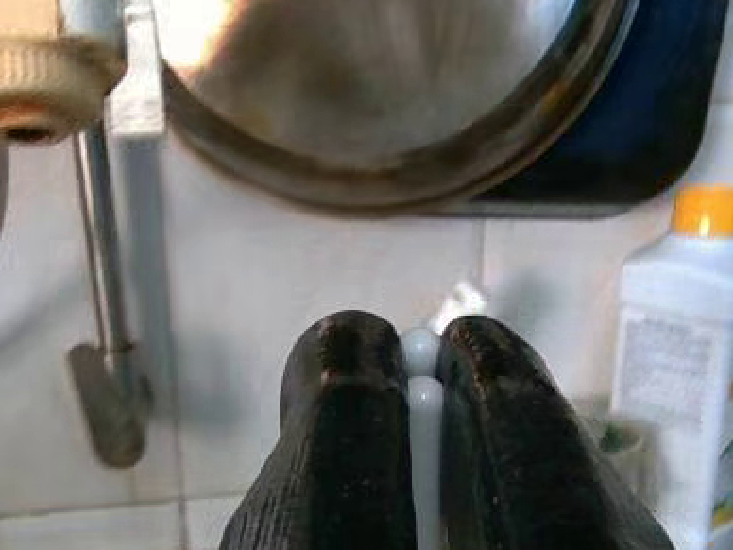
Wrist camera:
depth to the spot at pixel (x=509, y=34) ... 13.8 inches.
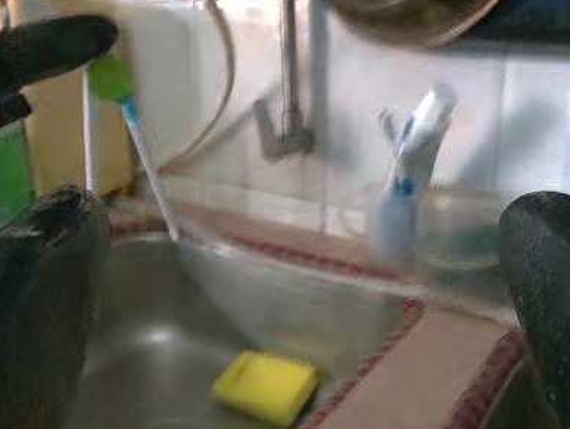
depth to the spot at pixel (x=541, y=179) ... 21.7 inches.
